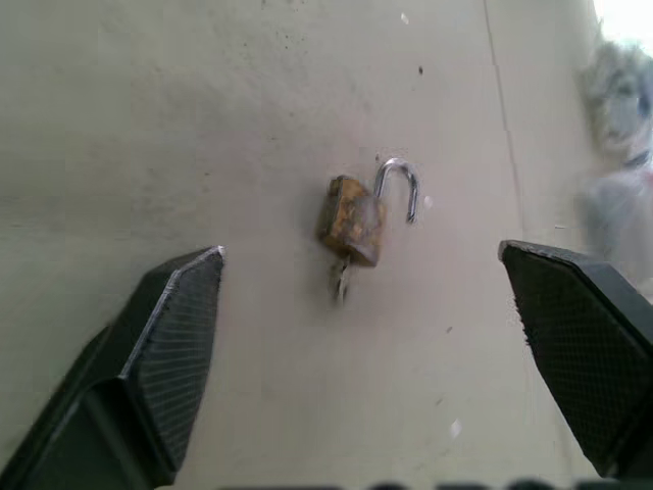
- farthest of point (x=285, y=427) and the brass padlock at pixel (x=354, y=218): The brass padlock at pixel (x=354, y=218).
- farthest of point (x=128, y=446) and the key at pixel (x=339, y=279): The key at pixel (x=339, y=279).
- farthest of point (x=583, y=405) and point (x=321, y=369): Point (x=321, y=369).
- farthest of point (x=632, y=460) and point (x=625, y=201): Point (x=625, y=201).
- Euclidean the key at pixel (x=339, y=279)–the brass padlock at pixel (x=354, y=218): 2.2 centimeters.
- 3D distance between point (x=321, y=369) and point (x=285, y=427): 2.1 centimeters.
- measured depth of point (x=283, y=387): 11.1 centimeters.
- spatial distance point (x=283, y=387) to point (x=632, y=460): 7.7 centimeters.
